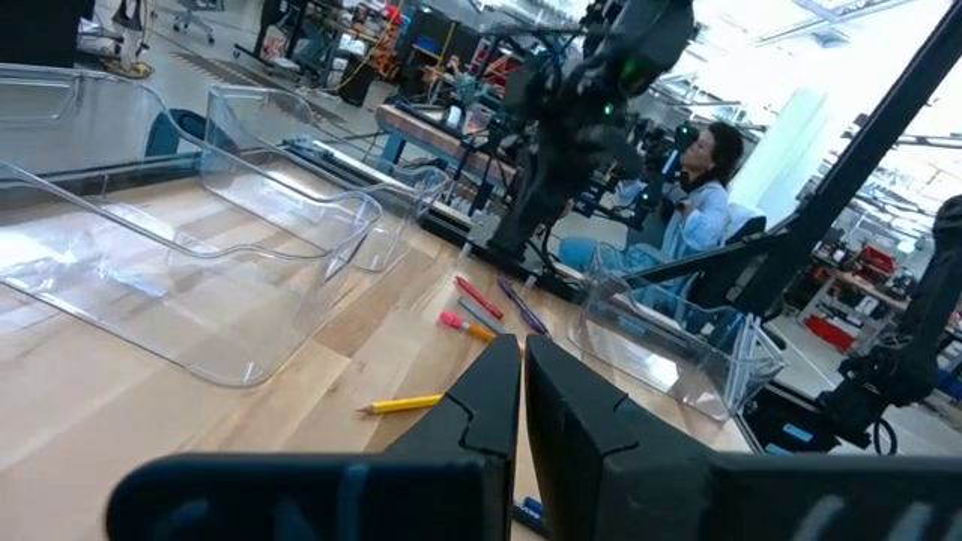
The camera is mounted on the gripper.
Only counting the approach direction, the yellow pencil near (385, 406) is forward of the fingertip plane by 20 centimetres.
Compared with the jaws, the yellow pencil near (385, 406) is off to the left.
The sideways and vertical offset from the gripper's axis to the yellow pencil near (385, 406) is 8 centimetres left and 15 centimetres down.
